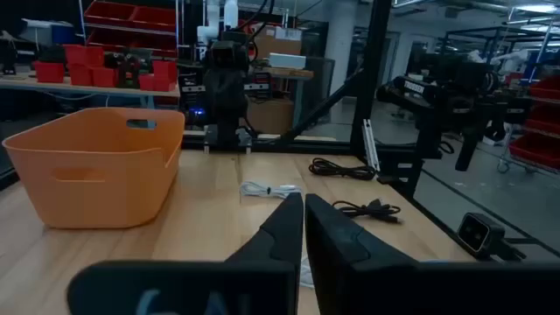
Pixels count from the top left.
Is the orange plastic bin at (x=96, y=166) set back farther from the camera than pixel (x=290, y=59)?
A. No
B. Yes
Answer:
A.
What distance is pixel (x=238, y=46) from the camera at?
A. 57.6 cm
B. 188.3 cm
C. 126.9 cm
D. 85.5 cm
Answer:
A.
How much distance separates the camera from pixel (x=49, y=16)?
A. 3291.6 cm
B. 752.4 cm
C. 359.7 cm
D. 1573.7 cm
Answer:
C.
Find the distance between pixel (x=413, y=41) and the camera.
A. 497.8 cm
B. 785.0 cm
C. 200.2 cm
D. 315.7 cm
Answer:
A.
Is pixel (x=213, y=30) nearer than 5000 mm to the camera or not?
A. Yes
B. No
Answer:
A.
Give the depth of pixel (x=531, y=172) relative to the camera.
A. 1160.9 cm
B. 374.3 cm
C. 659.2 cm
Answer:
B.
